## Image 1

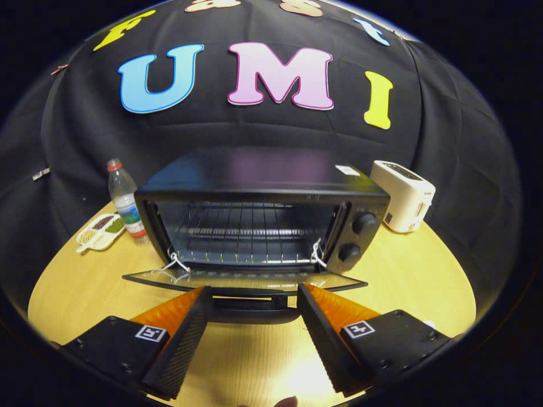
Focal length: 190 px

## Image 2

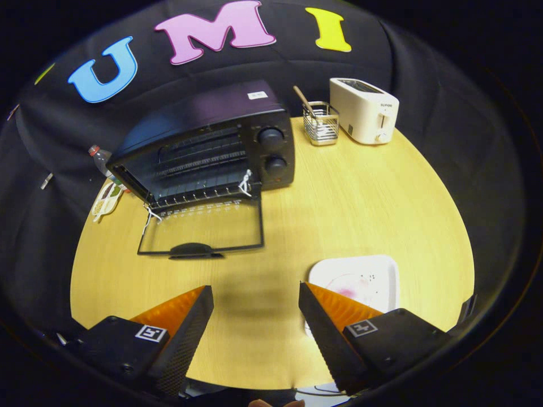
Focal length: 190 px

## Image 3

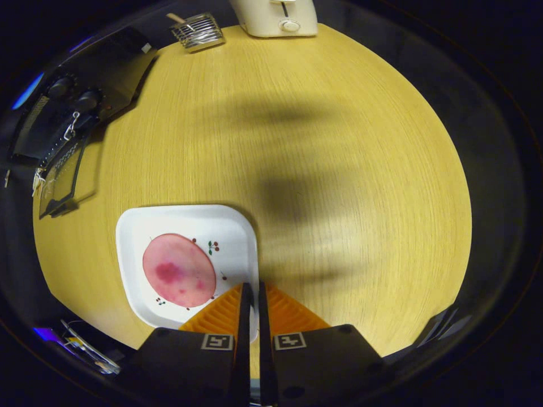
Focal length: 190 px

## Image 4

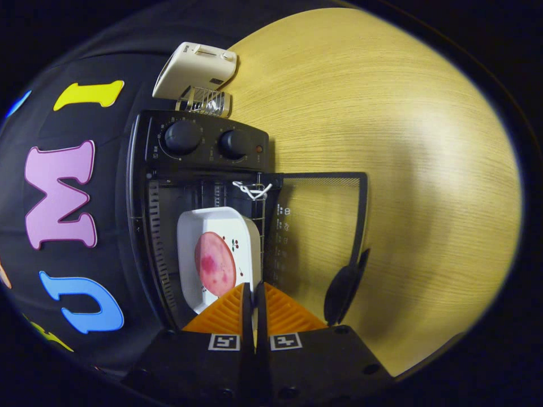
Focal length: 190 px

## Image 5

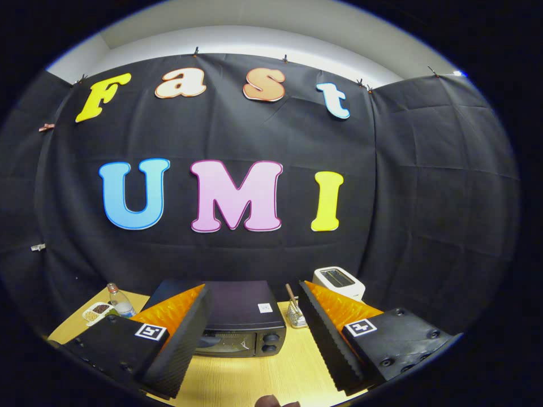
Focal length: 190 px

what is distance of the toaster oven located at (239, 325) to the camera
30.3 cm
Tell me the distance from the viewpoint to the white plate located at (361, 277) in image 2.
25.5 cm
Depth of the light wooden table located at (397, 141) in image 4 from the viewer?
15.0 cm
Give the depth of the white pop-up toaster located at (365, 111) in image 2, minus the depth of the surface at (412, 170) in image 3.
19.2 cm
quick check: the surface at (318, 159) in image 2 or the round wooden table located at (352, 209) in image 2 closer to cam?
the round wooden table located at (352, 209) in image 2
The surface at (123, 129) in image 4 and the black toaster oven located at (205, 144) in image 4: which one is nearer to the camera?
the black toaster oven located at (205, 144) in image 4
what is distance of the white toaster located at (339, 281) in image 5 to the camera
55.5 cm
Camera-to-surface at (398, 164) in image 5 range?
82.3 cm
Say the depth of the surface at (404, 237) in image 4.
15.5 cm
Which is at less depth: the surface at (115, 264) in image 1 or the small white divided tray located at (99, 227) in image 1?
the surface at (115, 264) in image 1
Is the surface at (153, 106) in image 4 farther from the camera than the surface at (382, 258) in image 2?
yes
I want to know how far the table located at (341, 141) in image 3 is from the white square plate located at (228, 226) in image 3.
13.2 cm
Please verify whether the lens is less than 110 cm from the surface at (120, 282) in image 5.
yes
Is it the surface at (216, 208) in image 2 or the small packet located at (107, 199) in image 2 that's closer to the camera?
the surface at (216, 208) in image 2
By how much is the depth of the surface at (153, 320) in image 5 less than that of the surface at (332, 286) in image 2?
18.6 cm
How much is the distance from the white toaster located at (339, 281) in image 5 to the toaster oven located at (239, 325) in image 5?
39.2 cm
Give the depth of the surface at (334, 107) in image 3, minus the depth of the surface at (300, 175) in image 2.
-24.0 cm
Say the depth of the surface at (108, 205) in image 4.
40.3 cm
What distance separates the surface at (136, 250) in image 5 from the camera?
64.3 cm
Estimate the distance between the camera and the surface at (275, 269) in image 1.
27.8 cm
